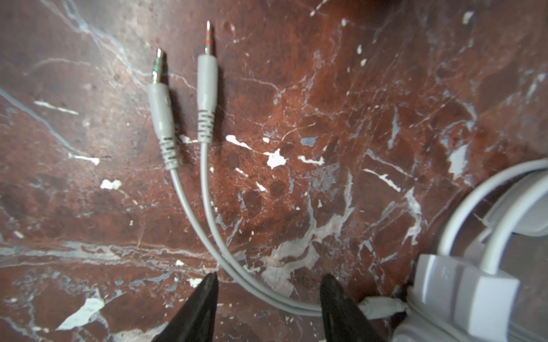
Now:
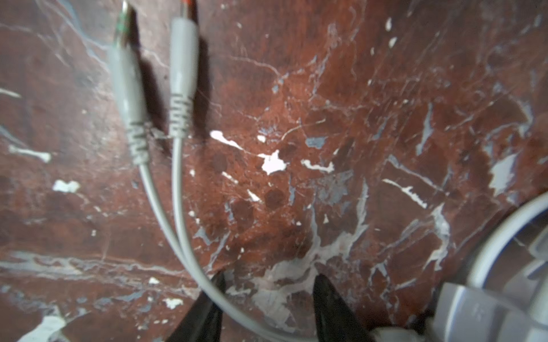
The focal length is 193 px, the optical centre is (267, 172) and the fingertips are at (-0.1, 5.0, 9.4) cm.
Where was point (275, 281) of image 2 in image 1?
[280, 259]
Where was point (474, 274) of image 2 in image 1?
[442, 244]
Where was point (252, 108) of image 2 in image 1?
[258, 116]
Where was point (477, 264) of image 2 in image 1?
[444, 236]
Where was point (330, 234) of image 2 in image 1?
[323, 216]
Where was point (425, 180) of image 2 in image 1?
[397, 168]
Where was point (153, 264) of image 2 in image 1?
[179, 248]
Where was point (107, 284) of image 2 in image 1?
[140, 267]
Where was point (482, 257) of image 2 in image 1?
[448, 230]
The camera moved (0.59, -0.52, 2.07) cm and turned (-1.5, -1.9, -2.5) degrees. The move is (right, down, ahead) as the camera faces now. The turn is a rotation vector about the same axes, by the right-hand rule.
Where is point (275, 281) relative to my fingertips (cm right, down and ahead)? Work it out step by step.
In image 1: (280, 259)
Lens distortion: small
Corrected for the turn = (280, 259) rotated by (1.5, 1.9, 2.5) degrees = (283, 254)
Disparity in y = 254 − 281 = -27 px
Pixels from centre = 254 − 172 = 82 px
Depth = (focal length × move down − pixels from centre × move ahead) / disparity = (193 × (-0.52) − 82 × 2.07) / (-27) = (-100.36 − 169.74) / (-27) = -270.1 / (-27) = 10.0 cm
Right of the camera ≈ 0.4 cm
Down from the camera ≈ 5.3 cm
From the fingertips = (right, down, depth) − fingertips = (0.4, 5.3, 10.0) − (-0.1, 5.0, 9.4) = (0.5, 0.3, 0.6) cm
Between the fingers? yes
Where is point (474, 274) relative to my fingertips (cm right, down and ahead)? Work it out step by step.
In image 1: (442, 244)
Lens distortion: small, but non-square pixels can throw off triangulation
Estimated depth ≈ 10.9 cm
Right of the camera ≈ 11.7 cm
Down from the camera ≈ 5.4 cm
From the fingertips = (right, down, depth) − fingertips = (11.7, 5.4, 10.9) − (-0.1, 5.0, 9.4) = (11.8, 0.4, 1.5) cm
Between the fingers? no
